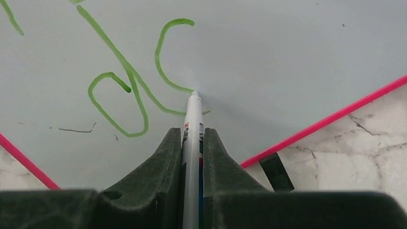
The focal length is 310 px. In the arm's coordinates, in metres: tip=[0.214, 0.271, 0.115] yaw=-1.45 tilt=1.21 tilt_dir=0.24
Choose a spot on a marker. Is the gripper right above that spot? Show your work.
Marker: pixel (192, 114)
Going straight down, the gripper lands at: (195, 137)
Error right in the picture ≈ -0.004 m
Error up in the picture ≈ 0.014 m
Picture right, in the arm's axes = (cos(yaw), sin(yaw)) = (cos(-1.45), sin(-1.45)) = (0.121, -0.993)
Picture up, in the arm's axes = (-sin(yaw), cos(yaw)) = (0.993, 0.121)
Move = error right · picture right + error up · picture up = -0.004 · (0.121, -0.993) + 0.014 · (0.993, 0.121) = (0.013, 0.006) m
Goal = tip + move = (0.214, 0.271) + (0.013, 0.006) = (0.227, 0.277) m
Length of the move = √(0.013² + 0.006²) = 0.014 m
Lined up (within 0.02 m)? 0.014 < 0.02, so yes
